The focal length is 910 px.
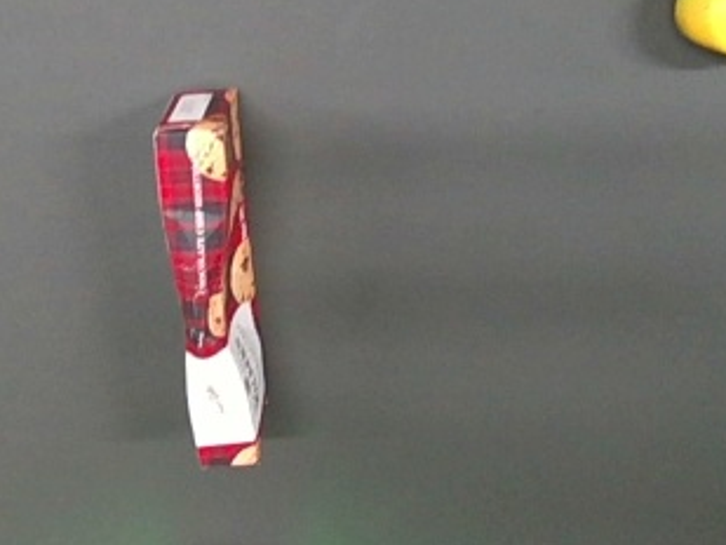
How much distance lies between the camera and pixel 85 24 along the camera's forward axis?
0.560m

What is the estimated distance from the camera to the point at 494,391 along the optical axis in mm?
696

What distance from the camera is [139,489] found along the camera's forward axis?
69.8 cm

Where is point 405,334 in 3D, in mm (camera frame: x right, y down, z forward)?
(29, 45, 671)

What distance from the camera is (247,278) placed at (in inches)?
24.49

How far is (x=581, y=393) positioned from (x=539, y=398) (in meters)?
0.031

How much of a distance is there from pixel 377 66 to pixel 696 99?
21.0 cm

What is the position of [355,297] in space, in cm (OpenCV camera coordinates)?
(-0.7, 1.7, 65.5)

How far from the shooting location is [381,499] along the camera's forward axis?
0.724 m

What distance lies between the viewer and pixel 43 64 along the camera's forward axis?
22.26 inches

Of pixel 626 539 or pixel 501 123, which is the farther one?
pixel 626 539

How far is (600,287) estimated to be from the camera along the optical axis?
0.672 m

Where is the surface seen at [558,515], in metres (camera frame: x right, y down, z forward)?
(0.150, 0.191, 0.747)

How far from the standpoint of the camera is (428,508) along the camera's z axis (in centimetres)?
73.2

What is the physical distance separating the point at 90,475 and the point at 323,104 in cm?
33.8

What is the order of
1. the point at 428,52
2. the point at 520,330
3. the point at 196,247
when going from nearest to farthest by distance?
1. the point at 196,247
2. the point at 428,52
3. the point at 520,330

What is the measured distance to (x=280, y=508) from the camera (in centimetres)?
71.8

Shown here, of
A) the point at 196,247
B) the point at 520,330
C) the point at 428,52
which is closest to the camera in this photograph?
the point at 196,247

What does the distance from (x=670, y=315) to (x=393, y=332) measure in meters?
0.197

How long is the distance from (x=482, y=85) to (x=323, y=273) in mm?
166

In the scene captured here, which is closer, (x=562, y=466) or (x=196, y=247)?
(x=196, y=247)

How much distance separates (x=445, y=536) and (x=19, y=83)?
47.4 centimetres
